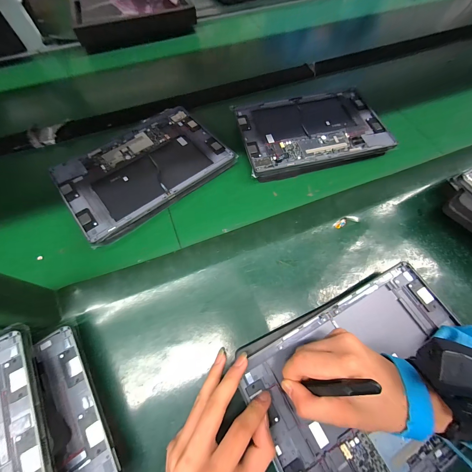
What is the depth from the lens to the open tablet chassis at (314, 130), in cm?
40.7
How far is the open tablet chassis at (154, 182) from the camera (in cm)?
35.9
